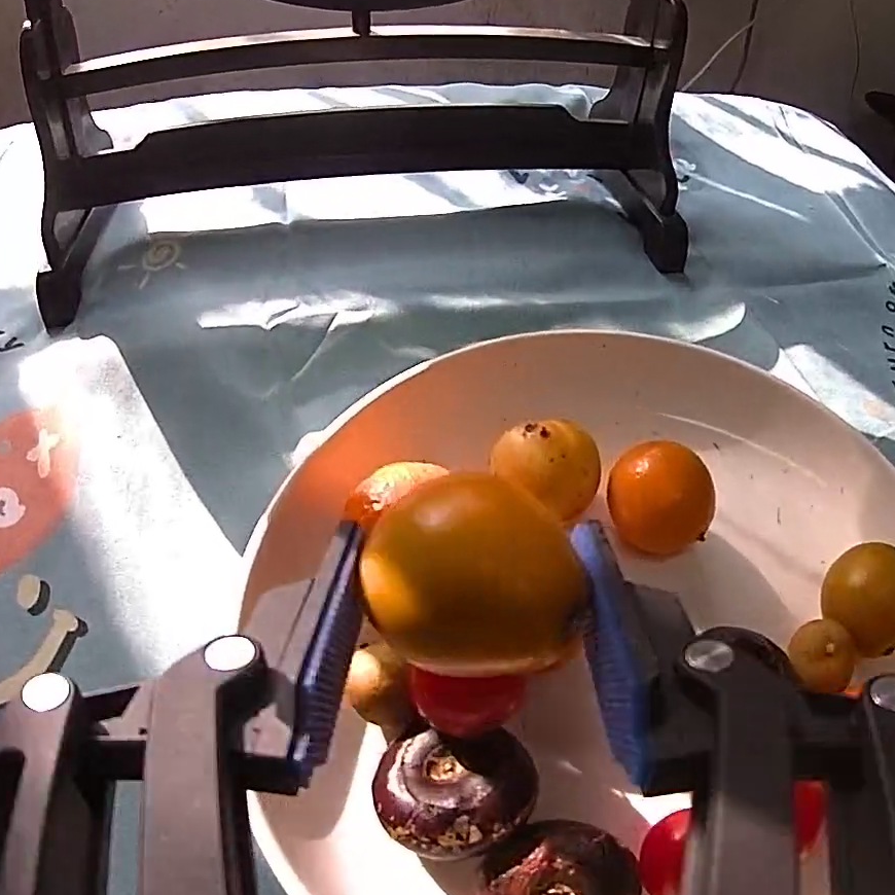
- the brownish-yellow fruit at column 469, row 573 - width: 0.04 m
- the white plate depth estimate: 0.23 m
